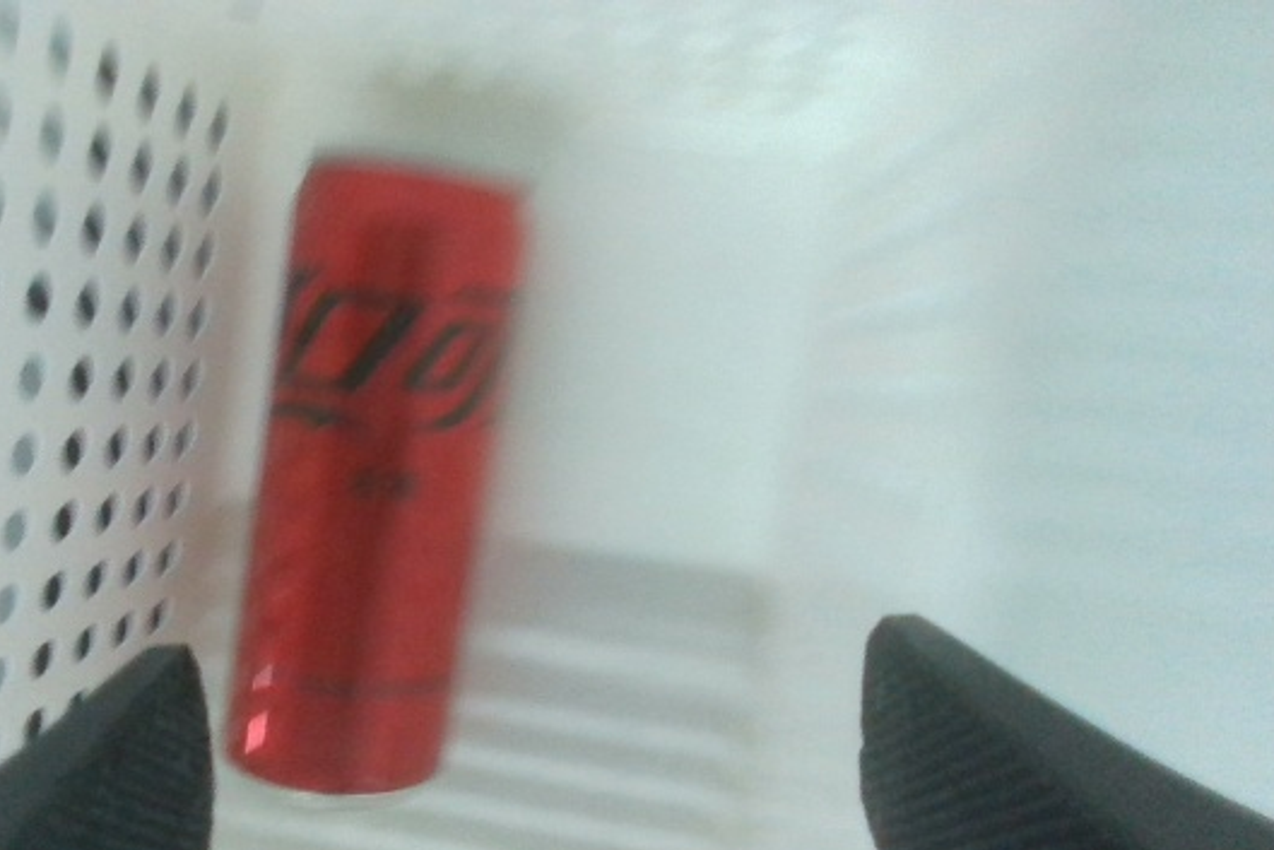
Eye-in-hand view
- From this photo, how wide is the red can? Round it.
- 5 centimeters wide.
- Roughly how far is the white perforated dustbin at (6, 362) from the red can at (381, 458) in the actual scene? Round it.
- Approximately 8 centimeters.
- Longest visible extent of the red can? Round it.
- Somewhere around 14 centimeters.
- how far away is the white perforated dustbin from the camera in this shot
Round it.
- It's about 21 centimeters away.
